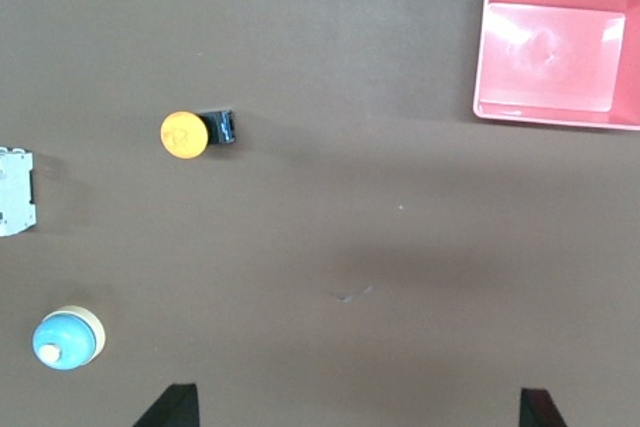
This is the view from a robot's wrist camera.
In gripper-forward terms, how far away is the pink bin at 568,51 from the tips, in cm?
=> Approx. 35.2 cm.
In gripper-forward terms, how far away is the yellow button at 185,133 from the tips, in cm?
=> Approx. 30.6 cm.
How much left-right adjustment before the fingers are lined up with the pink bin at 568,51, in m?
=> 0.167 m to the right, more or less.
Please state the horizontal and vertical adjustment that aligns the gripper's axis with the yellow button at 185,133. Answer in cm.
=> Go 16.6 cm to the left and 8.3 cm up.
